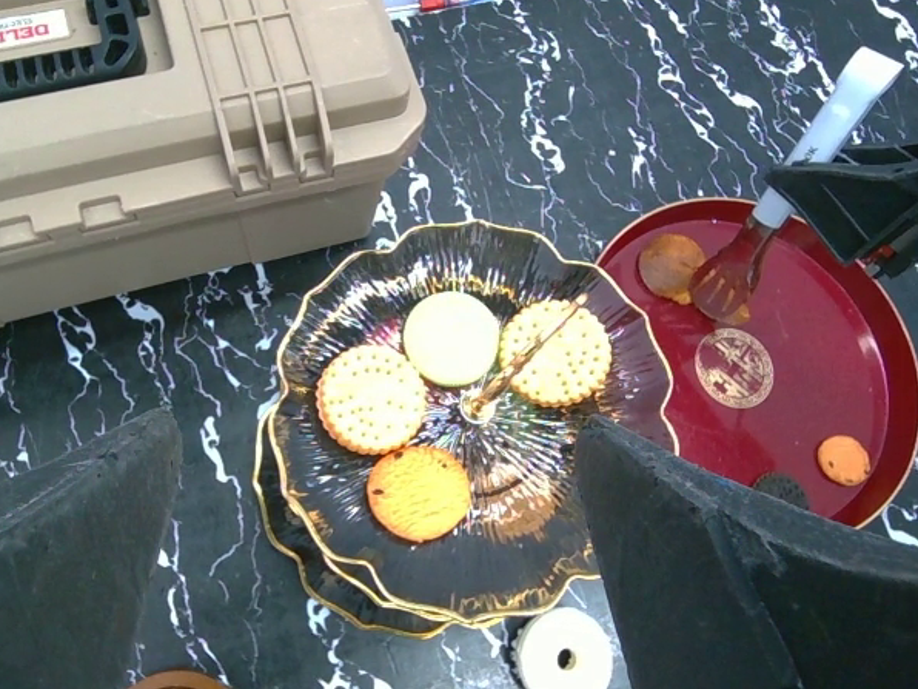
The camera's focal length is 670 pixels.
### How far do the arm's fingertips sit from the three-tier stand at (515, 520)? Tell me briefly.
Around 15.3 cm to the three-tier stand at (515, 520).

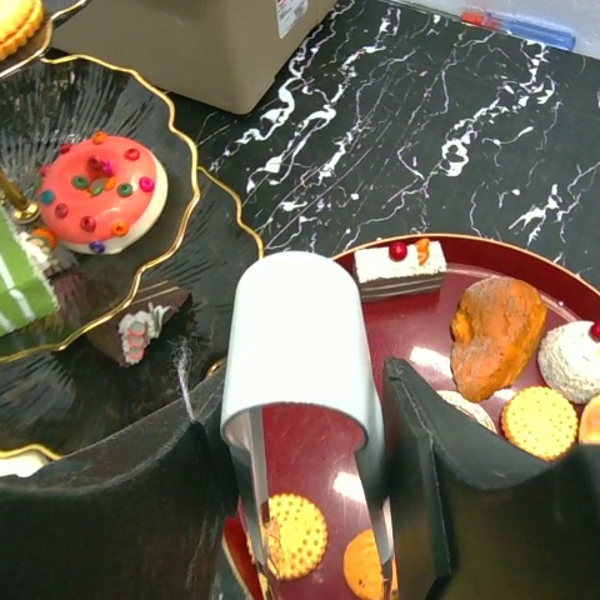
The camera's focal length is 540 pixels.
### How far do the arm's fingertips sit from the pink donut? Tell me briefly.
Around 18.9 cm to the pink donut.

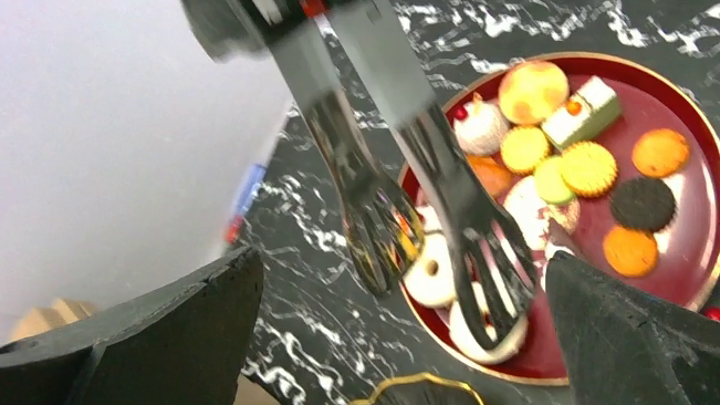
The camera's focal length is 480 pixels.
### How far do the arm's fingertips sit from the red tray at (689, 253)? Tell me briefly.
Around 31.1 cm to the red tray at (689, 253).

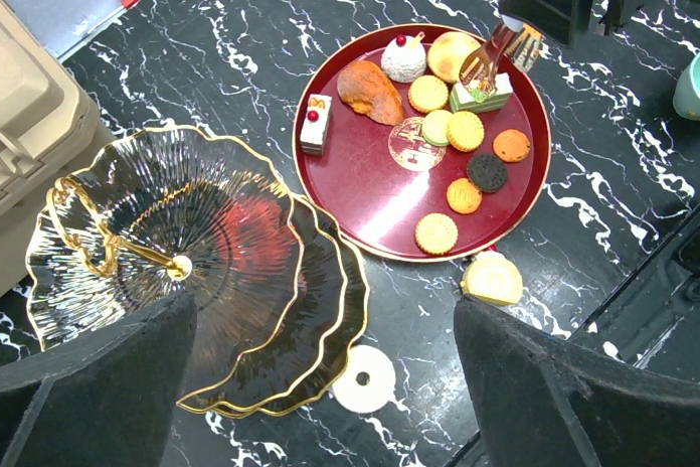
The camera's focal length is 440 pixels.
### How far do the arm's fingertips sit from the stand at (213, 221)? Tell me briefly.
Around 14.5 cm to the stand at (213, 221).

